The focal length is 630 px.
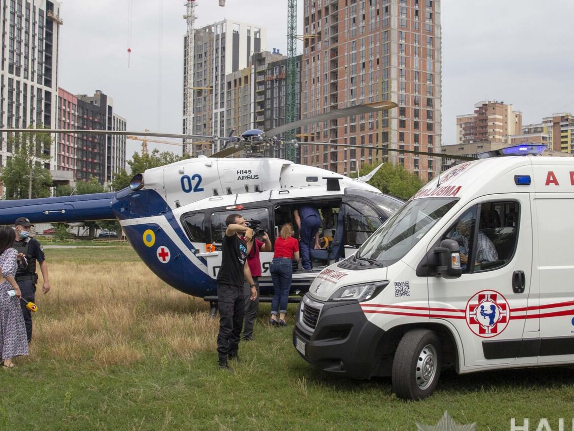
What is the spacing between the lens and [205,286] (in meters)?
11.6

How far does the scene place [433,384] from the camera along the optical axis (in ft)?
21.4

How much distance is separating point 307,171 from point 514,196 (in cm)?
559

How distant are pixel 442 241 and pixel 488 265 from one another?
1.91 feet

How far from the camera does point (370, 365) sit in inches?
253

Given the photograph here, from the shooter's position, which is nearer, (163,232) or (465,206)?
(465,206)

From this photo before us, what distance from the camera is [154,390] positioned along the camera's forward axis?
6859 mm

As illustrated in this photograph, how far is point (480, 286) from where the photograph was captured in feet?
21.4

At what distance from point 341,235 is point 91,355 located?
4720mm

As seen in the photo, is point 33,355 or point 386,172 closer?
point 33,355

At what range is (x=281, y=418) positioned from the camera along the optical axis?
5.88 metres

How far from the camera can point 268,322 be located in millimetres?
11058

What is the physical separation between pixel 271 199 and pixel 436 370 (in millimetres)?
5648

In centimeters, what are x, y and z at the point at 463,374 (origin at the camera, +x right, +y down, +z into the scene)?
(198, 177, 702)

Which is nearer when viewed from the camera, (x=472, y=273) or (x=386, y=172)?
(x=472, y=273)

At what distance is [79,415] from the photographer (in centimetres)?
611

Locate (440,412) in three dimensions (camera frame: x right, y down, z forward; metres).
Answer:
(1.46, 1.86, 5.96)

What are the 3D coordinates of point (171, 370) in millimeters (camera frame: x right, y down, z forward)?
(-1384, 1868, 7738)

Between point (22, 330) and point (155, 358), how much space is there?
171 centimetres

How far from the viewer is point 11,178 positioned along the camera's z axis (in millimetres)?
64954

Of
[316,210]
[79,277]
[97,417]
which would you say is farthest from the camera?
[79,277]

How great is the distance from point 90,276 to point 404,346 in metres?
15.6

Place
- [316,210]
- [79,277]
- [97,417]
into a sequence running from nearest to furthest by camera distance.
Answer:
[97,417] < [316,210] < [79,277]
